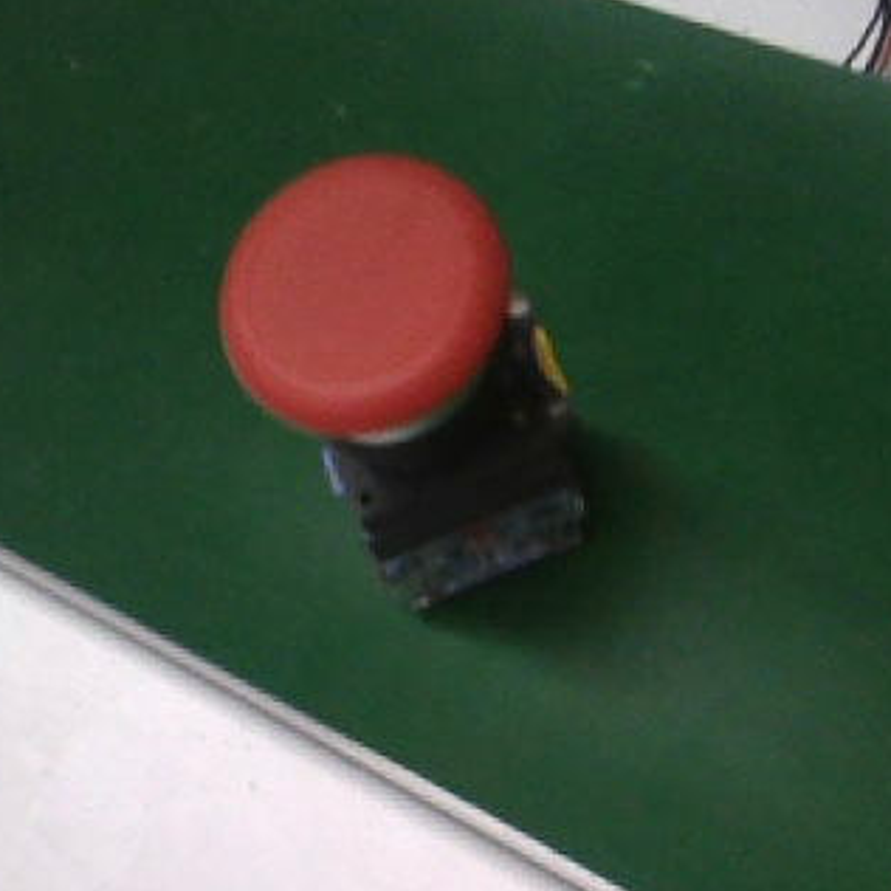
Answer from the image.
[request] How wide does the red button measure? No need to be exact. Say it as you would aloud.
[reply] thirty-six millimetres
[request] Quick one: depth of the red button? No need to be exact. Say it as you would aloud.
[reply] one hundred seventy-three millimetres
